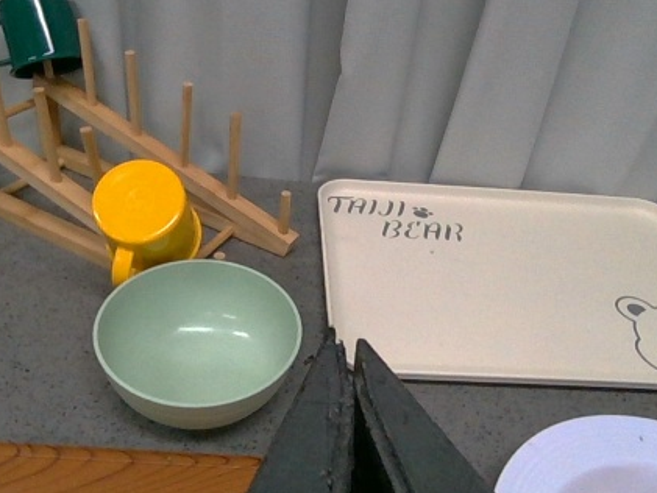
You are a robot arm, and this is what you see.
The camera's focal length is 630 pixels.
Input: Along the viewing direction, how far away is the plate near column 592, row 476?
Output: 40.1 cm.
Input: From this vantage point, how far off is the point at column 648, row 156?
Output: 69.5 cm.
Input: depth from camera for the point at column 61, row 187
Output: 52.1 cm.
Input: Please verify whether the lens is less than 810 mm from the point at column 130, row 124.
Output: Yes.
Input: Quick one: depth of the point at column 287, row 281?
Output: 55.8 cm.
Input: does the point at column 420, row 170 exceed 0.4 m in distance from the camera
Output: Yes.
